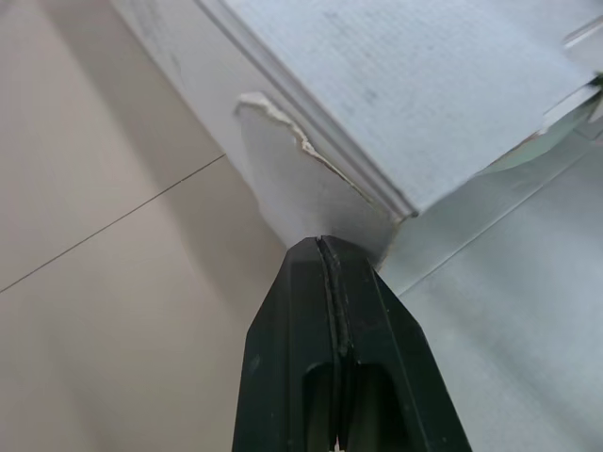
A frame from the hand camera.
I need to know which of pixel (567, 374) and pixel (334, 361) is farther from the camera. -> Pixel (567, 374) is more distant.
I need to know which of pixel (462, 85) and pixel (463, 266) is farther from the camera. -> Pixel (463, 266) is more distant.
In this picture, how far from the camera is pixel (502, 254)? -> Estimated at 159 mm.
Can you tell how far pixel (545, 262) is from the camera? -> I'd say 157 mm.
What distance separates pixel (142, 282) from the camera? -> Somewhere near 164 mm.
How far are pixel (502, 254) and pixel (334, 361) from each other? -> Best guess: 130 mm.
